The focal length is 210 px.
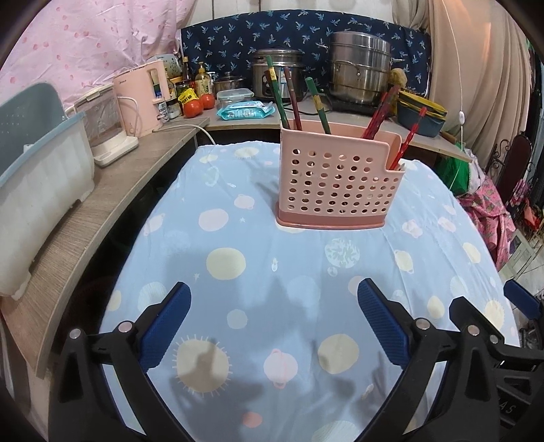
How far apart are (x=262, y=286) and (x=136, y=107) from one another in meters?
0.610

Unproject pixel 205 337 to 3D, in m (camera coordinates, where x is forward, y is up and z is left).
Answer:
(0.196, -0.129, 0.074)

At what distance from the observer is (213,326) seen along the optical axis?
206mm

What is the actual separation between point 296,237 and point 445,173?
93.3 cm

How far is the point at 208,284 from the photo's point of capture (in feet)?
0.802

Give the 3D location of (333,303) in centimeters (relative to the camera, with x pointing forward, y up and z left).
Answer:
(22.7, -9.8, -7.2)

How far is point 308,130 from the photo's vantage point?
0.899 ft

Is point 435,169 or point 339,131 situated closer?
point 339,131

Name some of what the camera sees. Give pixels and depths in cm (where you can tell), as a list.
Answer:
- white bin (37,204)
- wooden counter (102,204): 29.8 cm
- kettle (109,126): 45.3 cm
- pink perforated utensil holder (338,185): 26.7 cm
- pink appliance (143,99): 48.4 cm
- blue patterned tablecloth (255,272): 25.9 cm

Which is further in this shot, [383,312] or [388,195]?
[388,195]

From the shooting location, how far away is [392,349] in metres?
0.064

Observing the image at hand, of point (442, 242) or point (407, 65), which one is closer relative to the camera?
point (442, 242)

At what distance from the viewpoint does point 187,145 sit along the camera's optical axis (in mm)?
572

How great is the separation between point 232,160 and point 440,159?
93.7cm

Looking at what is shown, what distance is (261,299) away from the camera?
233 mm

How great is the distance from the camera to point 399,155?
0.881ft

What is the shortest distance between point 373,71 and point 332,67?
175mm

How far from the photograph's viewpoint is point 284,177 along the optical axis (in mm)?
268
